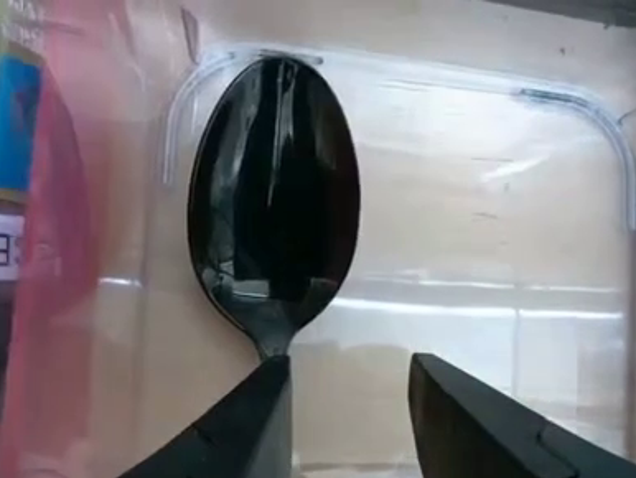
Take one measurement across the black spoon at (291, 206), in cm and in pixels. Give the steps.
Physical size ≈ 4.4 cm
Edge pixels: (188, 206), (360, 206)
Size in the image = 360 - 188 = 172 px
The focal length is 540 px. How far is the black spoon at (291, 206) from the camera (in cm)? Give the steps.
Depth = focal length · physical size / size in the image = 540 · 4.4 / 172 = 13.8 cm
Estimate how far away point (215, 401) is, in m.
0.14
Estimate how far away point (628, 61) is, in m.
0.17
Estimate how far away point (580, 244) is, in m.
0.17
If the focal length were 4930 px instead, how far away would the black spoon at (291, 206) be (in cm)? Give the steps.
Depth = focal length · physical size / size in the image = 4930 · 4.4 / 172 = 126.1 cm
